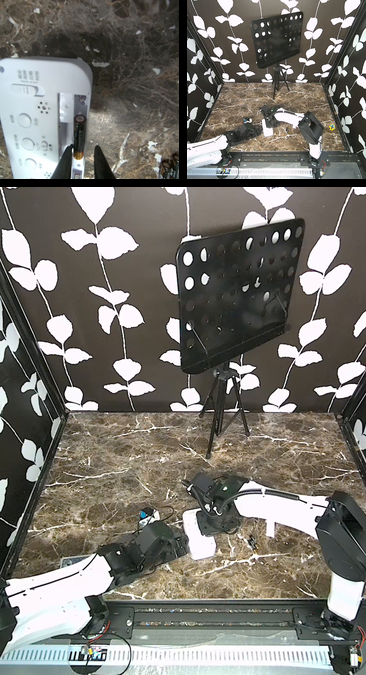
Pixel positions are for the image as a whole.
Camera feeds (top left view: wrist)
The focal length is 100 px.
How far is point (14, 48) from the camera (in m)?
0.112
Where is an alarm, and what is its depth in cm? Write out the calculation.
Position in the image: (33, 108)
Endpoints: (0, 117), (88, 117)
Apparent span = 88 - 0 = 88 px
True span ≈ 7.4 cm
Distance = focal length · true span / apparent span = 100 · 7.4 / 88 = 8.4 cm
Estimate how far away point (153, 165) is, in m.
0.141
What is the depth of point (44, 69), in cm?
6.7
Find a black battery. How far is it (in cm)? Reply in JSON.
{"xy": [79, 133], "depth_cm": 8.1}
